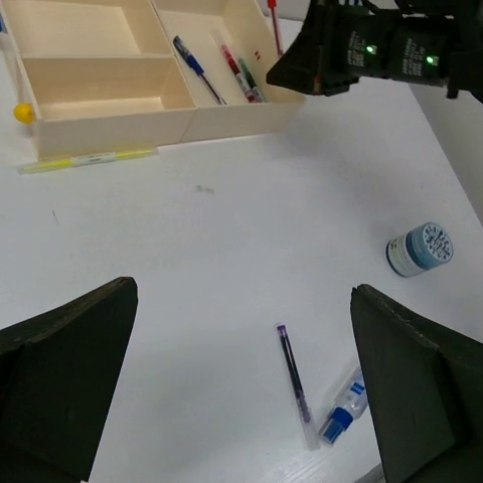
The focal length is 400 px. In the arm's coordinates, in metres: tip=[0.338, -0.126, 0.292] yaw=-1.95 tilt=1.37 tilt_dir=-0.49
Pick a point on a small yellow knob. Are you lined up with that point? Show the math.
Small yellow knob: at (23, 111)
Going straight down, the gripper lands at: (116, 379)
Offset right in the image ≈ -0.134 m
Offset up in the image ≈ 0.232 m
Image right, in the arm's axes = (cos(yaw), sin(yaw)) = (cos(-1.95), sin(-1.95)) = (-0.370, -0.929)
Image up, in the arm's axes = (-sin(yaw), cos(yaw)) = (0.929, -0.370)
Move = offset right · image right + offset up · image up = -0.134 · (-0.370, -0.929) + 0.232 · (0.929, -0.370) = (0.265, 0.039) m
Target = tip + move = (0.338, -0.126) + (0.265, 0.039) = (0.603, -0.087) m
Length of the move = √(0.265² + 0.039²) = 0.268 m
Lined up (within 0.02 m)? 0.268 ≥ 0.02, so no
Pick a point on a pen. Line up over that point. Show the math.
Pen: at (305, 413)
Going straight down, the gripper lands at: (116, 379)
Offset right in the image ≈ 0.211 m
Offset up in the image ≈ -0.021 m
Image right, in the arm's axes = (cos(yaw), sin(yaw)) = (cos(-1.95), sin(-1.95)) = (-0.370, -0.929)
Image up, in the arm's axes = (-sin(yaw), cos(yaw)) = (0.929, -0.370)
Move = offset right · image right + offset up · image up = 0.211 · (-0.370, -0.929) + (-0.021) · (0.929, -0.370) = (-0.098, -0.188) m
Target = tip + move = (0.338, -0.126) + (-0.098, -0.188) = (0.240, -0.314) m
Length of the move = √((-0.098)² + (-0.188)²) = 0.212 m
Lined up before the move (within 0.02 m)? 0.212 ≥ 0.02, so no
